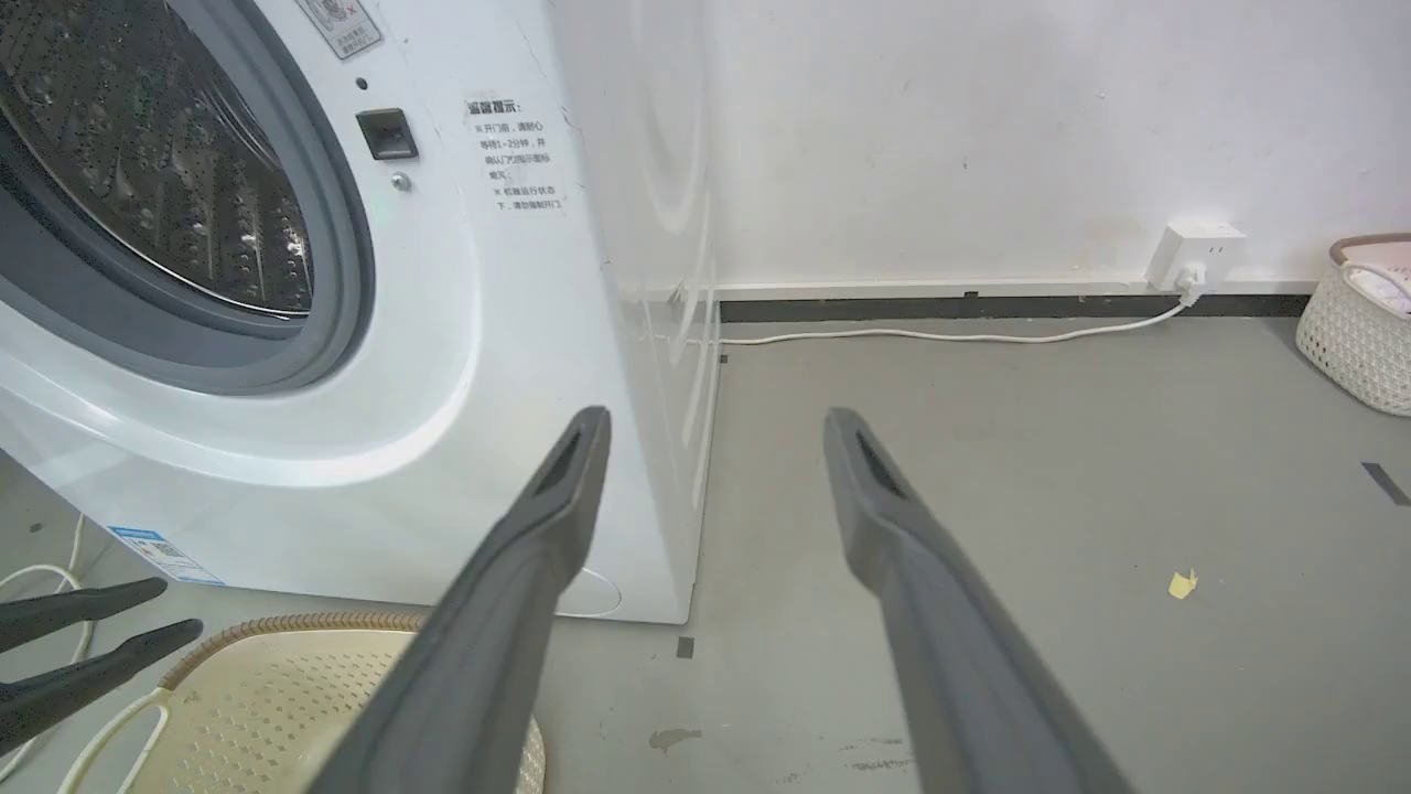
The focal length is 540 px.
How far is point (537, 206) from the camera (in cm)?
24.5
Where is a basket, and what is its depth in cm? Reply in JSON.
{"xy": [261, 696], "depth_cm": 45.2}
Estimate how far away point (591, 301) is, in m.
0.276
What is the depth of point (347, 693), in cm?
48.3
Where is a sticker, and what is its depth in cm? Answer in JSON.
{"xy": [149, 544], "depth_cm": 54.5}
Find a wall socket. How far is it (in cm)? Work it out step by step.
Position in the image: (1197, 244)
Edge pixels: (1153, 256), (1241, 256)
Span in the image = 1241 - 1153 = 88 px
Real span ≈ 11.8 cm
Distance from the camera = focal length × real span / span in the image = 540 × 11.8 / 88 = 72.4 cm
